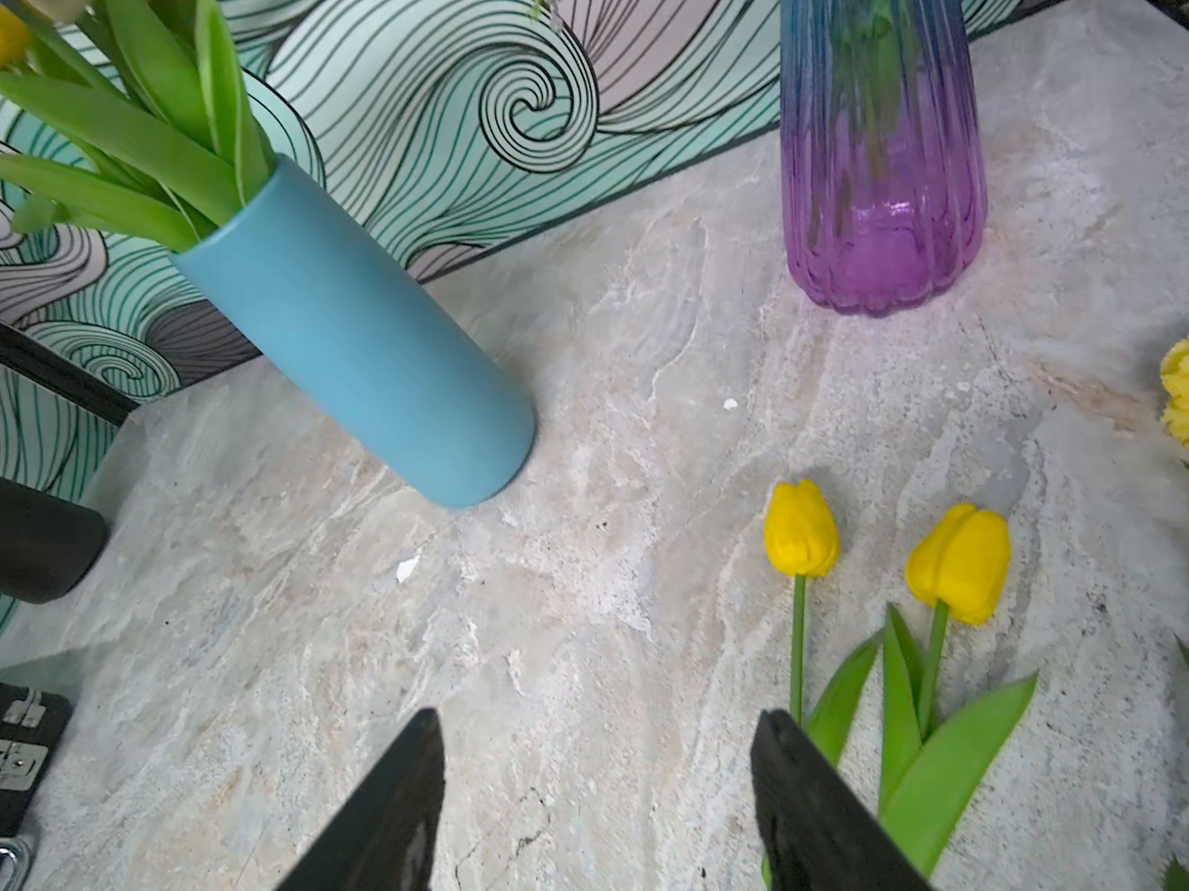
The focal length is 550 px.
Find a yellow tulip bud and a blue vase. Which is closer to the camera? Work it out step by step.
Yellow tulip bud: pixel (959, 563), depth ≈ 23.3 cm
Blue vase: pixel (293, 271), depth ≈ 26.5 cm
Depths: 23.3 < 26.5
Closer: yellow tulip bud
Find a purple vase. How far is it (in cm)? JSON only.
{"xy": [887, 205], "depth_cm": 28.8}
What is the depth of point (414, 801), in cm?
8.0
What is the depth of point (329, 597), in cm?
42.0
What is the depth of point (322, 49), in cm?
47.8
